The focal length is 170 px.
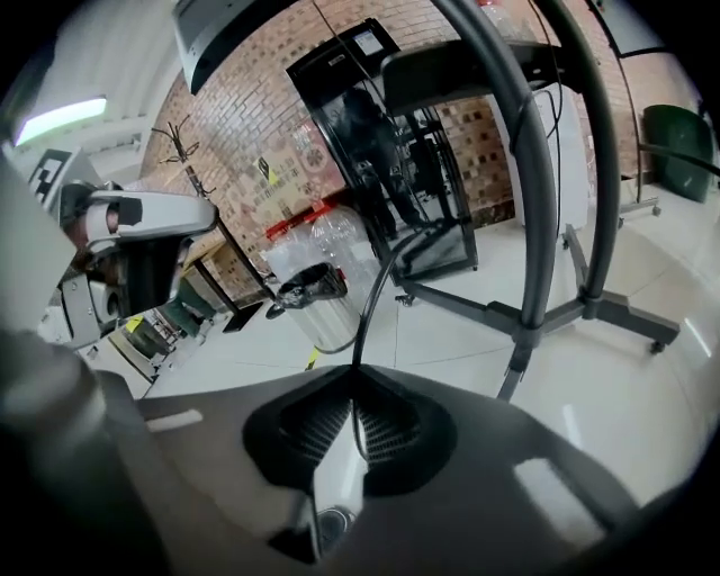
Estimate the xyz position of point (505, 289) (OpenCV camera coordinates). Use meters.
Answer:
(0.508, 0.020, 0.481)

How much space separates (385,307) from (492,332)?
1.316 feet

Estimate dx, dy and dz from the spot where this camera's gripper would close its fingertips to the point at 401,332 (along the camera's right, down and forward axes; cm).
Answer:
(15.2, 11.3, 45.3)

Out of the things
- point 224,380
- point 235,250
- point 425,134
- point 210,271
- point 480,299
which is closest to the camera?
point 425,134

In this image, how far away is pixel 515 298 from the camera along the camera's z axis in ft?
1.428

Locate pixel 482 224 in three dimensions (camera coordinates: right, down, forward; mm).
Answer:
(720, -347, 838)

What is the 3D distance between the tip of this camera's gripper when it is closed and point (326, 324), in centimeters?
47.4

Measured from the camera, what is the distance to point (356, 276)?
0.702 m

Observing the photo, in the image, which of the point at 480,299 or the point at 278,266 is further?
the point at 278,266

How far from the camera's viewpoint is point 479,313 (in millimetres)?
353

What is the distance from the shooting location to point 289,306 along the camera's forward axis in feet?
1.616

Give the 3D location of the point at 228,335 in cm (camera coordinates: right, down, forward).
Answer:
(-116.5, 46.8, 128.5)

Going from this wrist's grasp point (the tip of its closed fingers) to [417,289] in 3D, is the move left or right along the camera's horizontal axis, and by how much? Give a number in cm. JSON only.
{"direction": "right", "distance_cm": 20.2}

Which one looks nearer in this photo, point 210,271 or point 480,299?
point 480,299

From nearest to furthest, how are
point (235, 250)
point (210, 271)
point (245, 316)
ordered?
point (235, 250) → point (245, 316) → point (210, 271)

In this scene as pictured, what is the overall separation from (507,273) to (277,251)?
0.927 m

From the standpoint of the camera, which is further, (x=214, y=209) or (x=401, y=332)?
(x=401, y=332)

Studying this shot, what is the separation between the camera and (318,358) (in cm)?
62.6

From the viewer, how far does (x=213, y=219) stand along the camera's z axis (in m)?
0.108

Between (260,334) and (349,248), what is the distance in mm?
855

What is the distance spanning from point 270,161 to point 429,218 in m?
0.646

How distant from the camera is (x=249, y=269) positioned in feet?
3.469

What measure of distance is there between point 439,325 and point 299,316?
0.455 meters

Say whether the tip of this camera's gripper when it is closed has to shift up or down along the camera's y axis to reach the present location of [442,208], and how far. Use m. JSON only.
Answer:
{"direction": "up", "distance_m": 0.316}

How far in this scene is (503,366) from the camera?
0.314 m

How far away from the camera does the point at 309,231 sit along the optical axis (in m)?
0.681

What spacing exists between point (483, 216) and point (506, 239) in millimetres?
225
